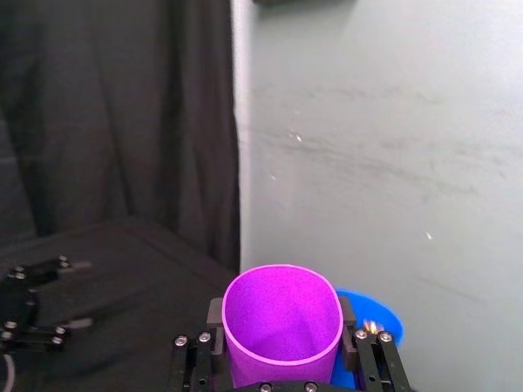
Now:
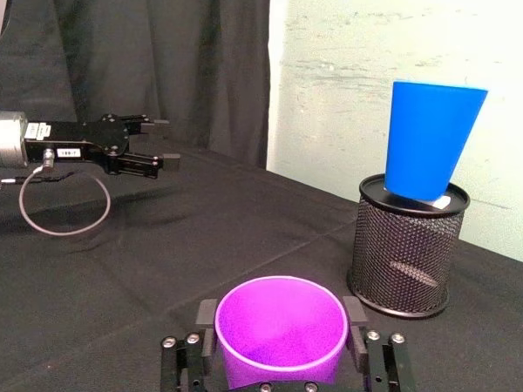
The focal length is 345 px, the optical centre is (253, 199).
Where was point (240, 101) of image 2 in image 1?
[208, 169]
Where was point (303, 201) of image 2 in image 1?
hidden
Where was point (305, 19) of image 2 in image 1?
[270, 88]
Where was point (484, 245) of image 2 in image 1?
[463, 338]
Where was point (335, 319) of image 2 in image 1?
moved
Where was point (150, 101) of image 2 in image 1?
[111, 179]
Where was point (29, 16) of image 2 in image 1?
out of view
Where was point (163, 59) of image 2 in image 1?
[123, 136]
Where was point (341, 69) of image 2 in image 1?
[308, 141]
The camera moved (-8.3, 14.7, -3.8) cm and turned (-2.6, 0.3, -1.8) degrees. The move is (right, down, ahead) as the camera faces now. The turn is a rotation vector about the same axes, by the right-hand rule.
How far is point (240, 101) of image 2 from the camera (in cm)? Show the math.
In image 1: (208, 169)
Lens distortion: small
Without the rotation = (208, 169) rotated by (2.6, -0.3, 1.8) degrees = (207, 152)
Shift in y = 152 - 101 = 51 px
Pixels from centre = 152 - 199 = -47 px
Depth = (focal length · move down - pixels from centre · move ahead) / shift = (345 · 14.7 - (-47) · (-3.8)) / 51 = (5071.5 - 178.6) / 51 = 4892.9 / 51 = 95.9 cm
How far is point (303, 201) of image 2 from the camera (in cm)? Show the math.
In image 1: hidden, so can't triangulate
Depth ≈ 51.8 cm
